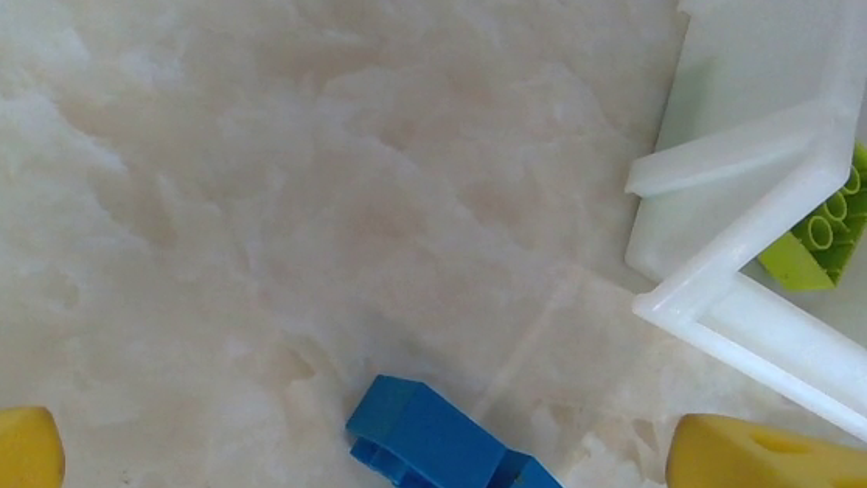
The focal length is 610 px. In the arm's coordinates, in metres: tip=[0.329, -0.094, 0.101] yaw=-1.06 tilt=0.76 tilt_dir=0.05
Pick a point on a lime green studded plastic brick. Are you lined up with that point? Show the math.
Lime green studded plastic brick: pixel (810, 257)
Going straight down, the gripper lands at: (242, 399)
Gap right in the image ≈ 0.203 m
Gap up in the image ≈ 0.048 m
Image right, in the arm's axes = (cos(yaw), sin(yaw)) = (cos(-1.06), sin(-1.06)) = (0.489, -0.872)
Image up, in the arm's axes = (-sin(yaw), cos(yaw)) = (0.872, 0.489)
Move = gap right × image right + gap up × image up = 0.203 × (0.489, -0.872) + 0.048 × (0.872, 0.489) = (0.141, -0.154) m
New position = tip + move = (0.329, -0.094) + (0.141, -0.154) = (0.470, -0.248) m
Distance to move = √(0.141² + (-0.154)²) = 0.209 m
Lined up (within 0.02 m)? 0.209 ≥ 0.02, so no
